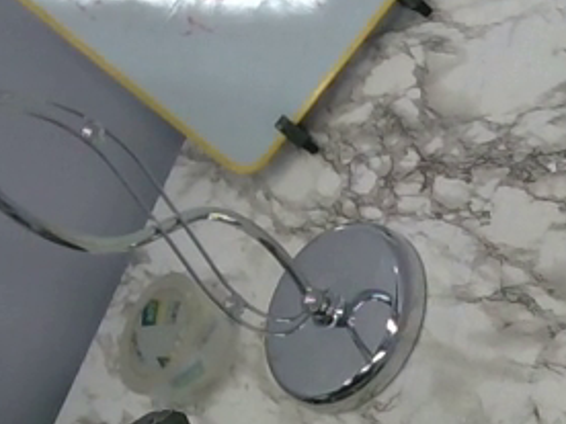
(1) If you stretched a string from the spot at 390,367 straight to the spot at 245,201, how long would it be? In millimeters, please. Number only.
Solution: 266
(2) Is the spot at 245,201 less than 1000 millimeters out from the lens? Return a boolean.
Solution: True
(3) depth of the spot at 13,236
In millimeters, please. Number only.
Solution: 862
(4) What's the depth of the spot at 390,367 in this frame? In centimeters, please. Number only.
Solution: 55.9
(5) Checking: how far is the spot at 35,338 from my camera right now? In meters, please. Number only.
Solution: 0.886
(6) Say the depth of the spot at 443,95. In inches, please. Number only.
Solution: 25.0
